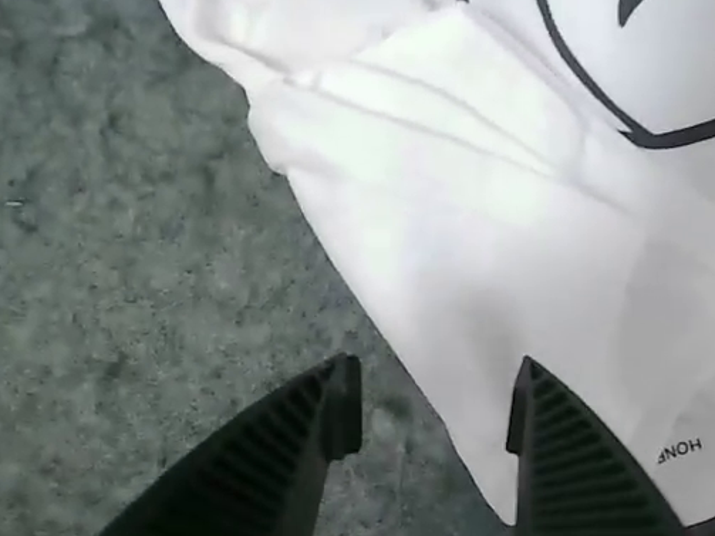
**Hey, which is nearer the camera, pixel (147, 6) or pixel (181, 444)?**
pixel (147, 6)

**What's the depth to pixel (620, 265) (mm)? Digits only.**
183

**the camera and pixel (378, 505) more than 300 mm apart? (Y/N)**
N

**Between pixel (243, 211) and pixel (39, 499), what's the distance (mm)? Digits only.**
106

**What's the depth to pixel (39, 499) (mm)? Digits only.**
196

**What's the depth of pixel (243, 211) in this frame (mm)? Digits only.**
177

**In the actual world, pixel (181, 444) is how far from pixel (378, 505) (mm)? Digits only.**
64

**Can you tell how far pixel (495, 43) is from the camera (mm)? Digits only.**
167

